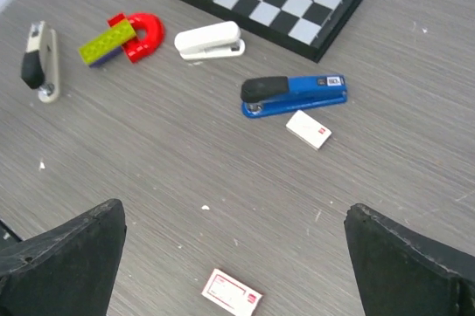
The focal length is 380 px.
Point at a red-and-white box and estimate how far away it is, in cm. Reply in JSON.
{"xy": [237, 298], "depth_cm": 46.3}
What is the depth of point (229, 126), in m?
0.564
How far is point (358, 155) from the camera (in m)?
0.516
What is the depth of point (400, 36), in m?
0.569
